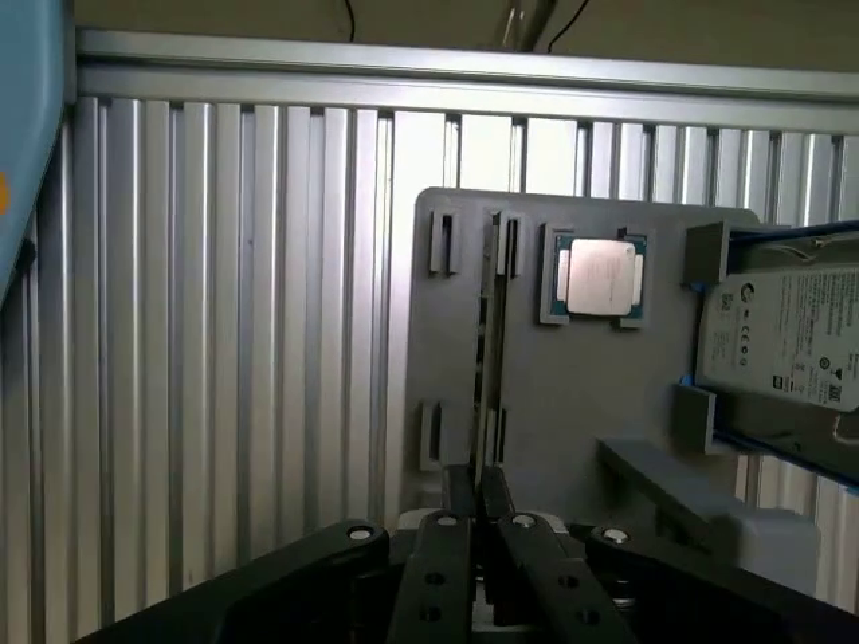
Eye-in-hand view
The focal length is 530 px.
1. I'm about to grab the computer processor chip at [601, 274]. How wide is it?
Best guess: 3.9 cm.
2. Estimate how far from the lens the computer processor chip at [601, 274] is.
Close to 29.7 cm.
